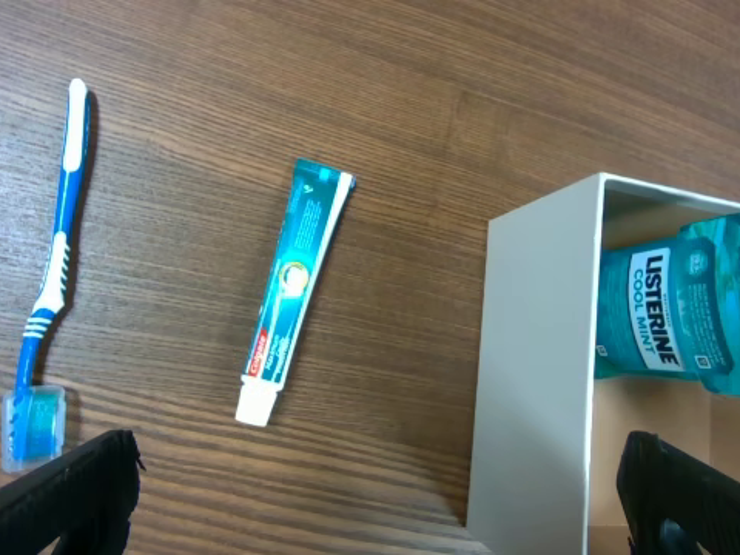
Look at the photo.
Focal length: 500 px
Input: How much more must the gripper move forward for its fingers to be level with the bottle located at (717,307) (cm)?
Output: 10.3 centimeters
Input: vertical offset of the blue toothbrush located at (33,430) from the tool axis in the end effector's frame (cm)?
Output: Down: 8.6 centimeters
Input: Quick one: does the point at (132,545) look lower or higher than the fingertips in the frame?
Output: Lower
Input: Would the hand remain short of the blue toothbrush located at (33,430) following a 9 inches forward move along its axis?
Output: No
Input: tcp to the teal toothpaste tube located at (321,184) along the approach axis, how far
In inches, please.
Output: 7.9 inches
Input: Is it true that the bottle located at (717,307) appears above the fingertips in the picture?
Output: Yes
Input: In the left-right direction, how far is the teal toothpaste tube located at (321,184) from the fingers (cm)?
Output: Left: 3.3 centimeters
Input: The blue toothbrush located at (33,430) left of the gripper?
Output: Yes
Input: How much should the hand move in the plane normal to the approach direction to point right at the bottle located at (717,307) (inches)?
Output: Right: 5.3 inches / down: 1.0 inches
